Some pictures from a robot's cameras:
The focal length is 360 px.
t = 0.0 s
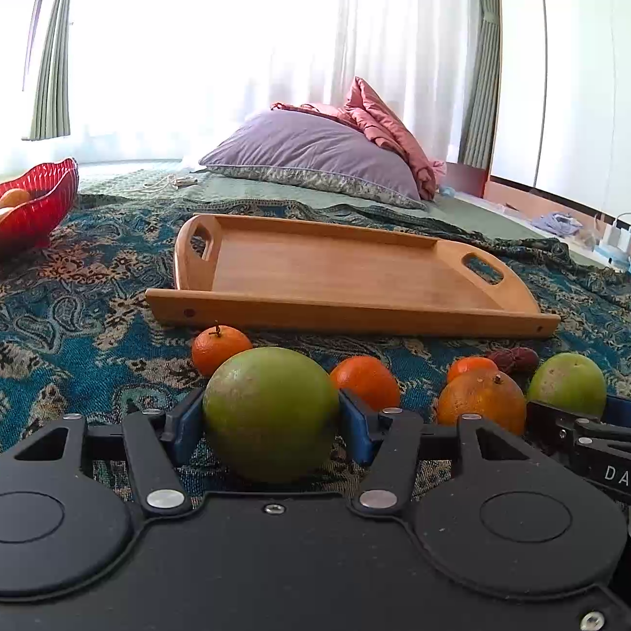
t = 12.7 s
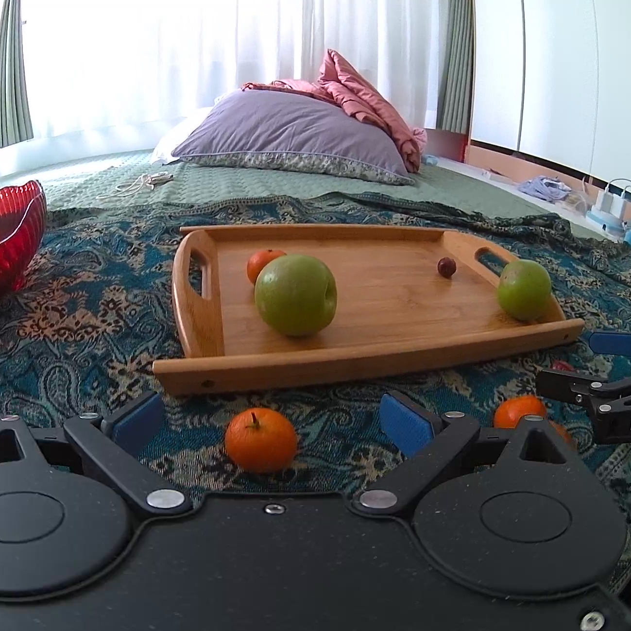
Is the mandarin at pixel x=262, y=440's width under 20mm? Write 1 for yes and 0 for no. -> 0
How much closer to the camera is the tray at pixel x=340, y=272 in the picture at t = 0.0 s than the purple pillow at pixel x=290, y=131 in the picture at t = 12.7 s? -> 557mm
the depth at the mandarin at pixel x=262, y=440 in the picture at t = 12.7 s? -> Around 161mm
